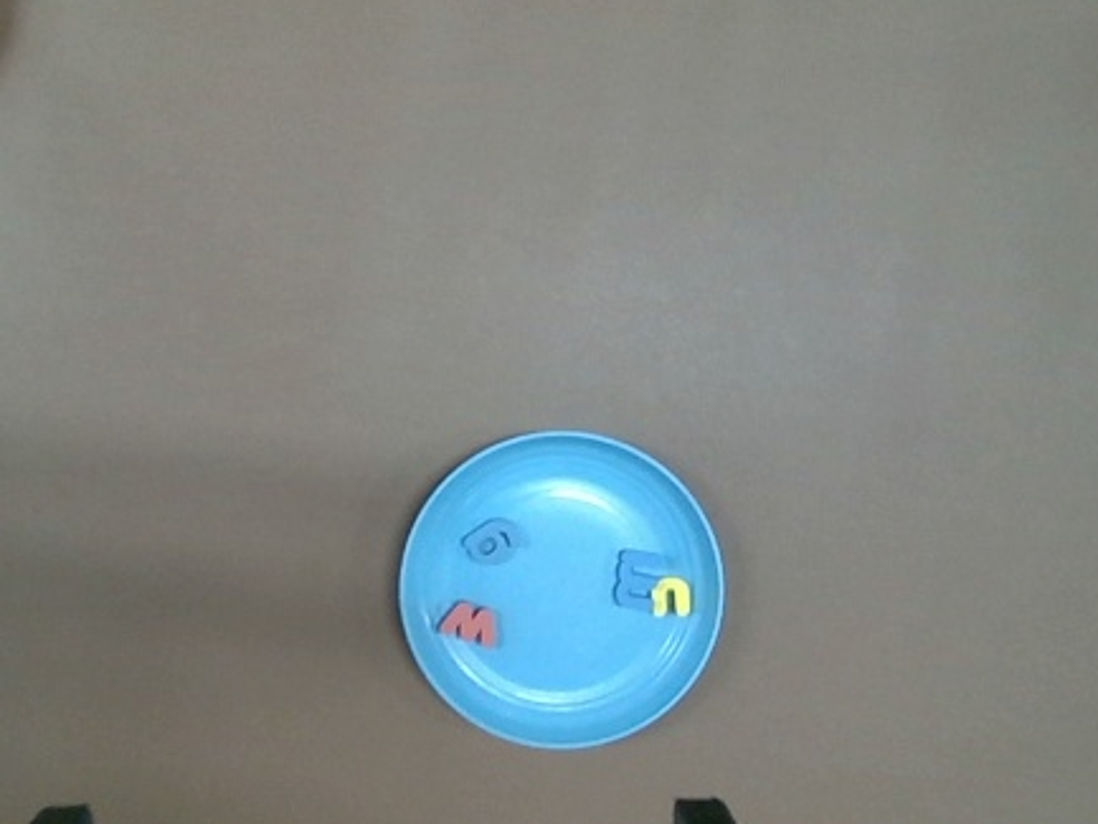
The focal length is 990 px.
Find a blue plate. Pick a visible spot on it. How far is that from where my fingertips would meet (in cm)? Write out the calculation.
Where the fingertips would meet: at (387, 815), depth ~ 16.4 cm
Blue plate: at (561, 561), depth ~ 61.7 cm
Forward = object depth - fingertip depth = 61.7 - 16.4 = 45.3 cm
Right of the fingertips ~ 7.9 cm
Down from the fingertips ~ 0.5 cm
Total distance = sqrt(forward**2 + right**2 + down**2) = sqrt(45.3**2 + 7.9**2 + 0.5**2) = 46.0 cm
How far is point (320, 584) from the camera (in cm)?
63.1
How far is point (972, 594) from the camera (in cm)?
60.9
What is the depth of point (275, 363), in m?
0.620
